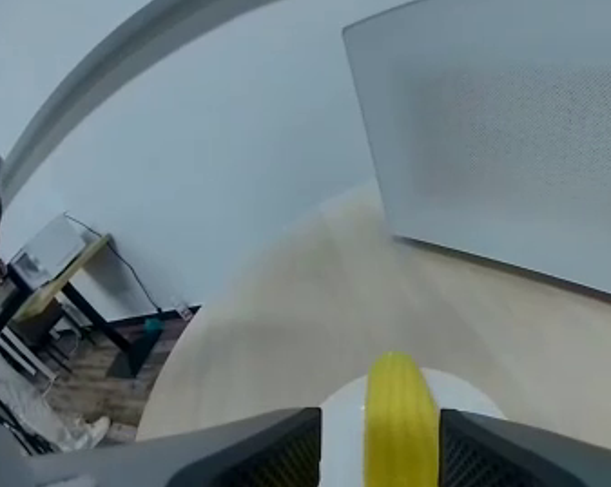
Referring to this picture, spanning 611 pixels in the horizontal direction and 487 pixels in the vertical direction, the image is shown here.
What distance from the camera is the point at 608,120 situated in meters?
0.102

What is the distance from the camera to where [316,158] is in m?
1.114

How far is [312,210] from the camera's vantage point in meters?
0.566

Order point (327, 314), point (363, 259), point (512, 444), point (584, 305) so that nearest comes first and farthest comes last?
point (512, 444), point (584, 305), point (327, 314), point (363, 259)

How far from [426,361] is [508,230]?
0.141m

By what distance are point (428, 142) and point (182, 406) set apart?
1.181 feet

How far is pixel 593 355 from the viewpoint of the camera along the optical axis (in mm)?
120

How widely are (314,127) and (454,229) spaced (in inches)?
36.00

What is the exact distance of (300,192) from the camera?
1214 mm

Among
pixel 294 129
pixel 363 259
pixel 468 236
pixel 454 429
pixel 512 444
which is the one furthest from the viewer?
pixel 294 129

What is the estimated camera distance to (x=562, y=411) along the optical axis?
106 millimetres

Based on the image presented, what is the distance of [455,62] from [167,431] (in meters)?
0.418

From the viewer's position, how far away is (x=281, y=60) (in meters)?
0.951

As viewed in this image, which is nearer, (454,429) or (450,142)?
(454,429)

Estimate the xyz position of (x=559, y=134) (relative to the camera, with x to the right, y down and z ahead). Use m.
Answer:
(0.169, -0.085, 0.135)

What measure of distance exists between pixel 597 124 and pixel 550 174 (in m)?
0.052

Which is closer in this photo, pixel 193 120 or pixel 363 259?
pixel 363 259

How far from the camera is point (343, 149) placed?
3.496 feet

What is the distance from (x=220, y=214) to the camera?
4.519 feet

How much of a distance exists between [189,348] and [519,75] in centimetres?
43.2

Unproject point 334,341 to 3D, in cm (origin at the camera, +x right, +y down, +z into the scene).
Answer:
(2.5, 9.4, 25.4)

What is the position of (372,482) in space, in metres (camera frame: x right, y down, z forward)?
(0.029, 0.133, 0.115)

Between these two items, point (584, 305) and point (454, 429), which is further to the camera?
point (584, 305)
